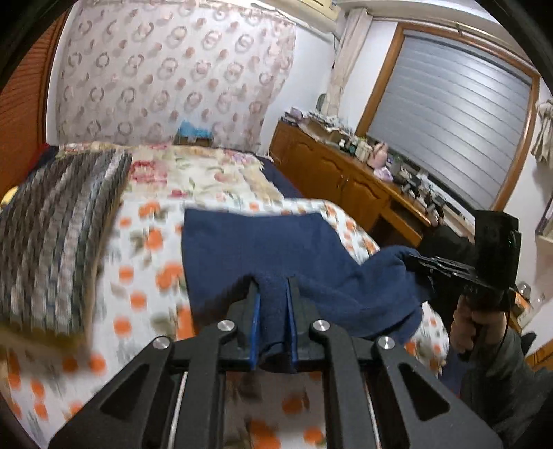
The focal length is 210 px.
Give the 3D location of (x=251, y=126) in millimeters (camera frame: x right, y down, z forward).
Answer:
(-242, -1078, 2025)

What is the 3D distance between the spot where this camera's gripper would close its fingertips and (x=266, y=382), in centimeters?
12.6

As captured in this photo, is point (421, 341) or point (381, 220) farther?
point (381, 220)

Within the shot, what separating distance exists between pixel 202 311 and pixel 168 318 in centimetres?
3.9

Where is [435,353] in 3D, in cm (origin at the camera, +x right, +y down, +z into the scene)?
(29.0, 22.3, 24.8)

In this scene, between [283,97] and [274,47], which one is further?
[283,97]

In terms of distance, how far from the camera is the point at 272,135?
88.76 inches

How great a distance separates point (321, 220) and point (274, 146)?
6.900ft

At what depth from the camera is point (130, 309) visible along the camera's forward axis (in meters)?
0.18

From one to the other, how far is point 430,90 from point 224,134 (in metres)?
2.04

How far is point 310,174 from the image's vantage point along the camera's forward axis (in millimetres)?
1846

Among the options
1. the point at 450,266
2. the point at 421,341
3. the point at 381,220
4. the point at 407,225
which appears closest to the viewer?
the point at 450,266

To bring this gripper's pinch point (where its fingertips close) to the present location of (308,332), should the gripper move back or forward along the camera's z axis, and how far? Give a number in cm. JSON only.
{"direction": "back", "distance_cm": 5.4}

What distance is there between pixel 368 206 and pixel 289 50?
1.76 m

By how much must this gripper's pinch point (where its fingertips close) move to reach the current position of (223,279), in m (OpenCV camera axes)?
(-0.061, 0.026, 0.116)

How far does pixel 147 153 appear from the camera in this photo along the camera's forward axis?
103.5cm

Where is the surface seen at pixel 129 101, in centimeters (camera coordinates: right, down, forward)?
(-126.9, -112.6, 128.2)

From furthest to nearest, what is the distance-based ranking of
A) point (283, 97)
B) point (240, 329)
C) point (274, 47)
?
point (283, 97) > point (274, 47) > point (240, 329)

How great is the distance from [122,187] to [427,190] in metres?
1.73

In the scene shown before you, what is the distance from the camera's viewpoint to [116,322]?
160 millimetres

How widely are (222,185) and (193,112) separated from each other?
47.56 inches

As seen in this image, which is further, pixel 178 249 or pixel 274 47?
pixel 274 47

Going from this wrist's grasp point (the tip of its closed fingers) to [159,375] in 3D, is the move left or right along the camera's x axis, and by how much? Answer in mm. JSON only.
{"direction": "left", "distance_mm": 35}

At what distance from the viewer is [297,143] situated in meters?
1.96

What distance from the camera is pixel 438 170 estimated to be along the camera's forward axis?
1275 mm

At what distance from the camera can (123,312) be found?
0.17 metres

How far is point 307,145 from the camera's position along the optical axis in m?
1.84
